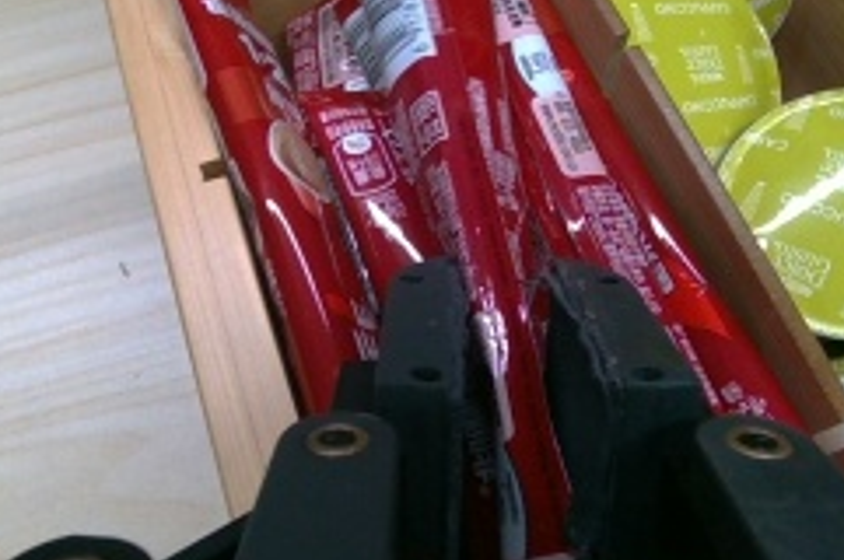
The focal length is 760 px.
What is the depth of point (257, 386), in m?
0.105
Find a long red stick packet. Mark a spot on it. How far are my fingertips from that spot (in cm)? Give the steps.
Where the fingertips would meet: pixel (502, 338), depth ≈ 11.4 cm
Long red stick packet: pixel (281, 180), depth ≈ 11.2 cm
Forward = object depth - fingertip depth = 11.2 - 11.4 = -0.2 cm
Right of the fingertips ≈ -3.3 cm
Down from the fingertips ≈ -2.3 cm
Total distance = sqrt(forward^2 + right^2 + down^2) = sqrt((-0.2)^2 + (-3.3)^2 + (-2.3)^2) = 4.0 cm
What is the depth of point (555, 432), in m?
0.090
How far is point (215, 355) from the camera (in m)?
0.107
